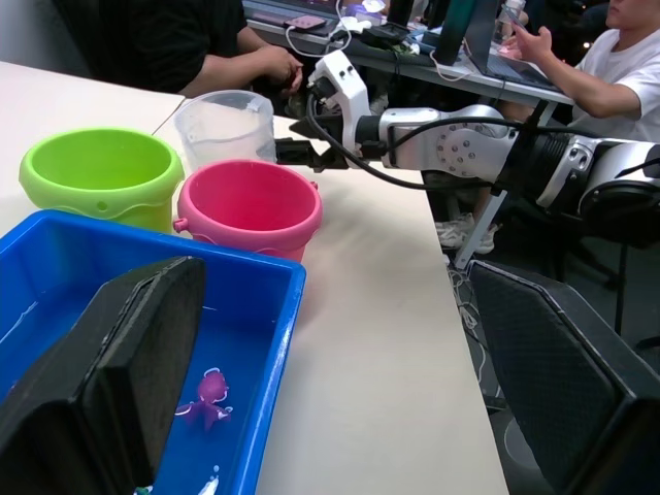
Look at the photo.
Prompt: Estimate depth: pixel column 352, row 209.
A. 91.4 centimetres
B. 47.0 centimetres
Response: B. 47.0 centimetres

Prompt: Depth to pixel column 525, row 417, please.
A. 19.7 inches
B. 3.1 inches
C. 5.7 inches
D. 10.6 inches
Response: B. 3.1 inches

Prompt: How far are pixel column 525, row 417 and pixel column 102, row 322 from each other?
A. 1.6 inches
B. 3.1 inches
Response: B. 3.1 inches

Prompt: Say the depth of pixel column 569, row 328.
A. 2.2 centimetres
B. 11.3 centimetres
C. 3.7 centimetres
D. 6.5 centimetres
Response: D. 6.5 centimetres

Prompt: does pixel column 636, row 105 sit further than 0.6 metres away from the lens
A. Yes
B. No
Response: A. Yes

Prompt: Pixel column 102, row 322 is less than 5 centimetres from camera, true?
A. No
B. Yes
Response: A. No

